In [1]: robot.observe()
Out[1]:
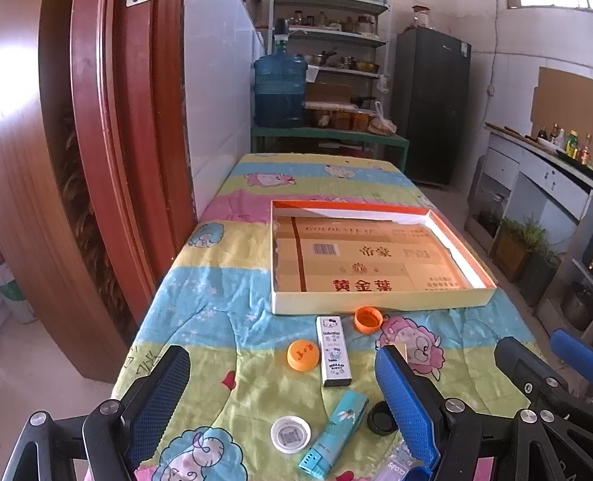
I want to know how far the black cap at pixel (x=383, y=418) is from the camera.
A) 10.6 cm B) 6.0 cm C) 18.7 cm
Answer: C
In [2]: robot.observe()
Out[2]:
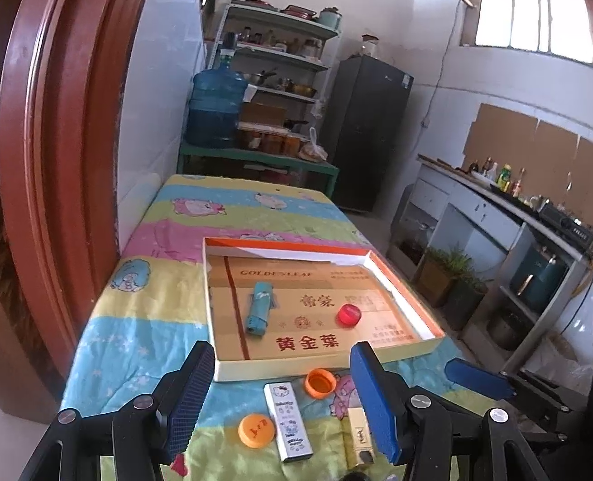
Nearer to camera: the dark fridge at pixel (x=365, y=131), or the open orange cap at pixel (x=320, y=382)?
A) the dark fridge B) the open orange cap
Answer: B
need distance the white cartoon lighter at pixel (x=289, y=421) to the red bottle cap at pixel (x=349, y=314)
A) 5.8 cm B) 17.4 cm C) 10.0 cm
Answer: B
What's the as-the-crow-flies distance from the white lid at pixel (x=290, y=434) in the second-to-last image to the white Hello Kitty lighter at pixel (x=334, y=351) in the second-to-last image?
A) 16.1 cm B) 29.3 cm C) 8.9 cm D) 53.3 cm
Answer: C
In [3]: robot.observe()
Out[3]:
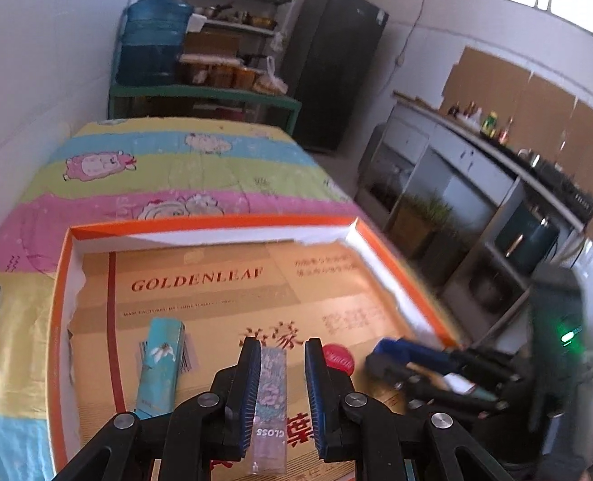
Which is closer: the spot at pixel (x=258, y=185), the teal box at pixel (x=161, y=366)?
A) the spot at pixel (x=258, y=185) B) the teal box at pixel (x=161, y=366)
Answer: B
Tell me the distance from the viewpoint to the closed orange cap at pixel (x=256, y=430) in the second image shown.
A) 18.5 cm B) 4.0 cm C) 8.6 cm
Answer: A
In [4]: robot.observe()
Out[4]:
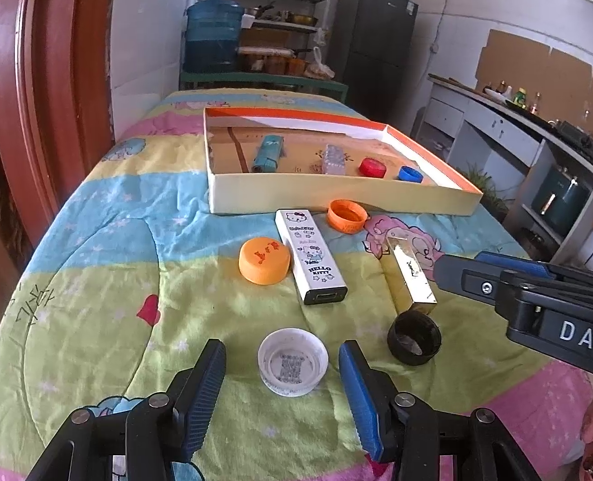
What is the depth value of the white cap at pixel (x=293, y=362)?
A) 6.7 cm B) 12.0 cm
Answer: B
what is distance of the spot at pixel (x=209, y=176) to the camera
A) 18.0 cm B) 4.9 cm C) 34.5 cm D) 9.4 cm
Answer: A
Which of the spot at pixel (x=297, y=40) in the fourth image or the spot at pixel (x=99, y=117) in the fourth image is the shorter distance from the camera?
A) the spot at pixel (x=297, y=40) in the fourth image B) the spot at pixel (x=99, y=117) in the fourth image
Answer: B
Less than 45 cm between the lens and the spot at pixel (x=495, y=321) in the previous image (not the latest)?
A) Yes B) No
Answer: B
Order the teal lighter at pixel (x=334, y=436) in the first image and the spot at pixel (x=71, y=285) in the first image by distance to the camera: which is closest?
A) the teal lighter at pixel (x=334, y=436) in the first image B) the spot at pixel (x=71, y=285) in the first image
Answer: A
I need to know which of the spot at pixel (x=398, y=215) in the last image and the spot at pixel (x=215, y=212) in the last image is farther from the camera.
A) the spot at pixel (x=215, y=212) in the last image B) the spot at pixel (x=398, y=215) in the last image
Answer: B
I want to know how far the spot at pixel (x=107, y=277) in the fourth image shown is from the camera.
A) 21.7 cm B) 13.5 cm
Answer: B
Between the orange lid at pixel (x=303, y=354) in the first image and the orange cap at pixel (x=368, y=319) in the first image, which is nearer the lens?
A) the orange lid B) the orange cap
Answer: A
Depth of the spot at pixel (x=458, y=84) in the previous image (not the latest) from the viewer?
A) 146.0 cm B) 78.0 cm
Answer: A
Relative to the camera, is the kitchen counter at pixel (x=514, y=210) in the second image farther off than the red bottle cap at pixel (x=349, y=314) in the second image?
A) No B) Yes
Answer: B
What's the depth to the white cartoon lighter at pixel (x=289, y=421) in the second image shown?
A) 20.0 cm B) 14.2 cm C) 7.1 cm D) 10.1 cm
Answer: A
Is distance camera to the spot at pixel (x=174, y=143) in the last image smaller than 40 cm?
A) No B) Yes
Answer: B
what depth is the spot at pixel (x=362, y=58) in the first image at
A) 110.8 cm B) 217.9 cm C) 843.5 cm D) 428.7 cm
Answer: B
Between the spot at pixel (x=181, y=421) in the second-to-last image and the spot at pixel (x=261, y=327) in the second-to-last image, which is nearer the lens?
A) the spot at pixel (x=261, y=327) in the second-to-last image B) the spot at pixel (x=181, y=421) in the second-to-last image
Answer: B
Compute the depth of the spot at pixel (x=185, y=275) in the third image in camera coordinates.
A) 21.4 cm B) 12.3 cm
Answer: A
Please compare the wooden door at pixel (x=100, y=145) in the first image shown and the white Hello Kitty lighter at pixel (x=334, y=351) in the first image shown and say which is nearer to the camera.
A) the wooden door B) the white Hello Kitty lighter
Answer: B
